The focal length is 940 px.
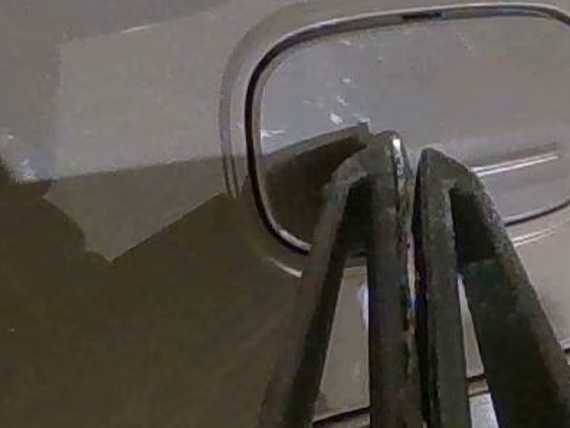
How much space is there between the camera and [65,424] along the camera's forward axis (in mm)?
125

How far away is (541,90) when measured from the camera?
0.15 m

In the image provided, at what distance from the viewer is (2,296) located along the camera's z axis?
0.12 meters

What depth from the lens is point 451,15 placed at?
0.465 feet

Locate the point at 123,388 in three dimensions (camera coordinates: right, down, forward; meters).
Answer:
(-0.022, 0.024, 0.127)

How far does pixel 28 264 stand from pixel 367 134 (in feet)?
0.17

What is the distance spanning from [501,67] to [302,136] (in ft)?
0.12

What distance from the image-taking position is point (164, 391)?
13.0 cm

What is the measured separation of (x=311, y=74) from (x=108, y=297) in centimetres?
4.2

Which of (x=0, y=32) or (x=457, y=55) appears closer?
(x=0, y=32)

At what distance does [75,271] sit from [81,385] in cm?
1.5

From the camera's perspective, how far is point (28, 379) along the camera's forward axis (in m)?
0.12

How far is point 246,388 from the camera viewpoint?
0.13 m

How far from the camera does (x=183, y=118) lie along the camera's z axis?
12.7 centimetres

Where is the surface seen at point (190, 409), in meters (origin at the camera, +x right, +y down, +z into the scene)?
(-0.013, 0.027, 0.131)
